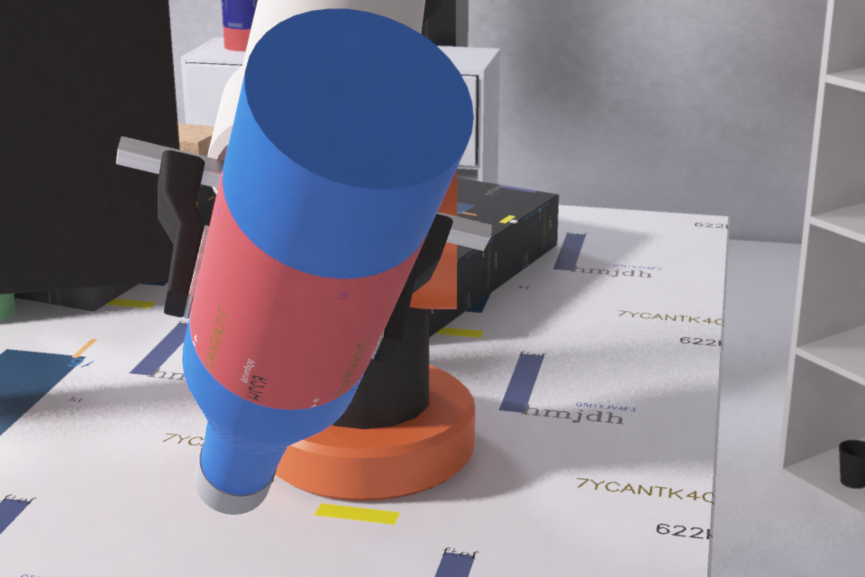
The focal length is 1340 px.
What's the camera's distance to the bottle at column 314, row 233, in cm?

The scene depth at the bottle at column 314, row 233 is 34.3 cm.

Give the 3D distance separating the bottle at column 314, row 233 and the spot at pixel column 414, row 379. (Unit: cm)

The distance separating the bottle at column 314, row 233 and the spot at pixel column 414, row 379 is roughly 47.2 cm.

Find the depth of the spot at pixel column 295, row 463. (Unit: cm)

Relative to the camera, the spot at pixel column 295, row 463 sits at a depth of 79.9 cm.

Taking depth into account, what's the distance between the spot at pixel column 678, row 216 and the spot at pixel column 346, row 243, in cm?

The segment joining the spot at pixel column 678, row 216 and the spot at pixel column 346, row 243 has a length of 96.5 cm.

